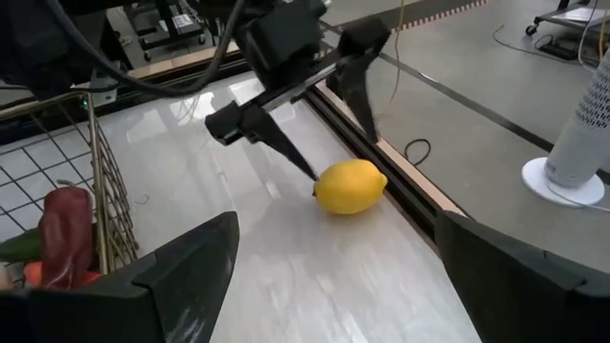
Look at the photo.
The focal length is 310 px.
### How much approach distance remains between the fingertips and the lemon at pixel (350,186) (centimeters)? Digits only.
17

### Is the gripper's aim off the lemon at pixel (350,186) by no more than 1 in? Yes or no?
No

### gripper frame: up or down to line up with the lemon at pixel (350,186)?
down

